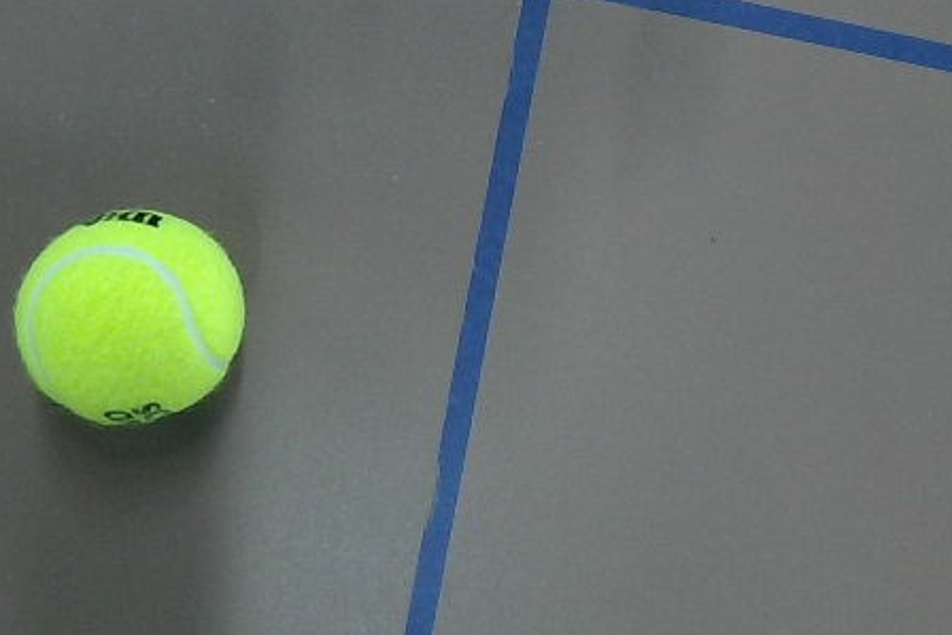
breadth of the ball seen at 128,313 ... 6.7 centimeters.
